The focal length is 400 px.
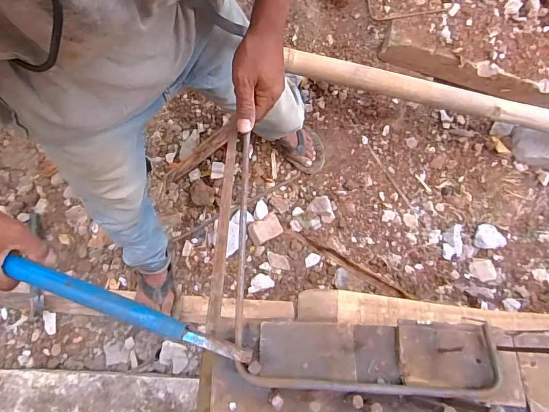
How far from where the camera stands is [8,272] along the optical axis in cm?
42.7

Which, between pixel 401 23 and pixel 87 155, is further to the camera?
pixel 401 23

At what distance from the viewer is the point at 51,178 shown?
1181mm

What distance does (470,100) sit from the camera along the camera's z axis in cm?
106.9

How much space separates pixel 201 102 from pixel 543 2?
1102 mm

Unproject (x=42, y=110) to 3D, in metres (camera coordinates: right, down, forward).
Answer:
(-0.273, -0.112, 0.436)

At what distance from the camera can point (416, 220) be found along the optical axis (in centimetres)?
124.4

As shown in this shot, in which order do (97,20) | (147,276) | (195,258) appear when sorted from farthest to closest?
(195,258) > (147,276) > (97,20)

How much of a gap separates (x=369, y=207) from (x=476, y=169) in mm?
365

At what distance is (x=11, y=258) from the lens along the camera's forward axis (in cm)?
42.6

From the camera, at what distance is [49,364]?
1063mm

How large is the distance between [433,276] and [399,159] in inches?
13.95

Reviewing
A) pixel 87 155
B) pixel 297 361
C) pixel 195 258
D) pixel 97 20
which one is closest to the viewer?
pixel 97 20

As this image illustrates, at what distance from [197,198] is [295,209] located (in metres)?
0.291

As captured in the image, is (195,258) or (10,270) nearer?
(10,270)

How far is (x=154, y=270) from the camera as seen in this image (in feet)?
3.463

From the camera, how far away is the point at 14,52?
30.1cm

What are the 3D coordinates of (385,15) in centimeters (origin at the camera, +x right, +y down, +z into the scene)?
(32.8, -57.1, 113.5)

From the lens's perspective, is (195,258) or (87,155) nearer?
(87,155)

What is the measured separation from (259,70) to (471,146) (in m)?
1.044

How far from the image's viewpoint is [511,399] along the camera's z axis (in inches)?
16.41

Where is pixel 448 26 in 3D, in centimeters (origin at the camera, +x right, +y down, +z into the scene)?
(50.8, -53.4, 113.5)

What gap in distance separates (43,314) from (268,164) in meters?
0.734
